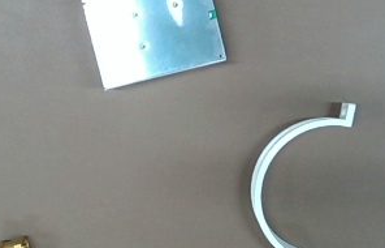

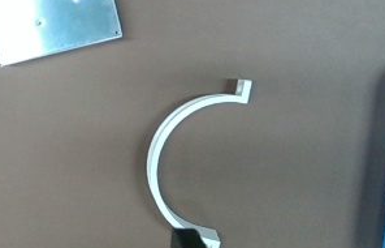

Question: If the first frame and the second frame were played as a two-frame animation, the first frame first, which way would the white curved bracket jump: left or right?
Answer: Left.

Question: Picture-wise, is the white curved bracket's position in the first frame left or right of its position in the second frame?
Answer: Right.

